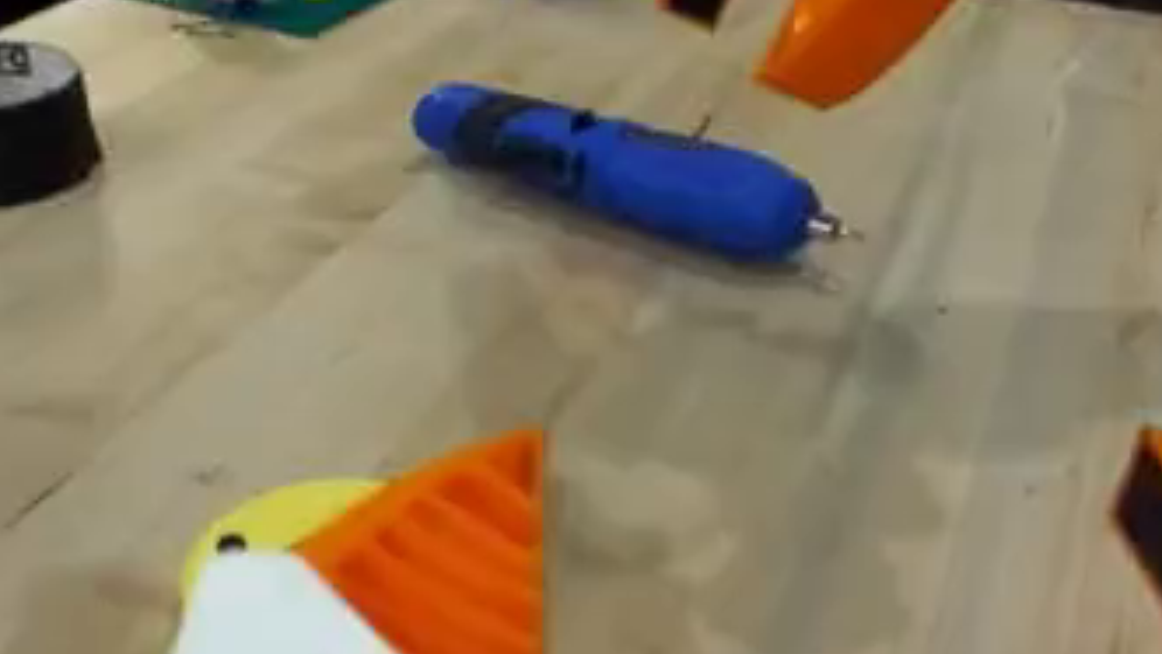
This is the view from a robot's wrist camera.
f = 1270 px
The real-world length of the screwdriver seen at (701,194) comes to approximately 21.5 centimeters.
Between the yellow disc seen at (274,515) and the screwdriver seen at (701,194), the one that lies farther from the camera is the screwdriver.
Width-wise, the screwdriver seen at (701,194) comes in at 4.2 centimeters.
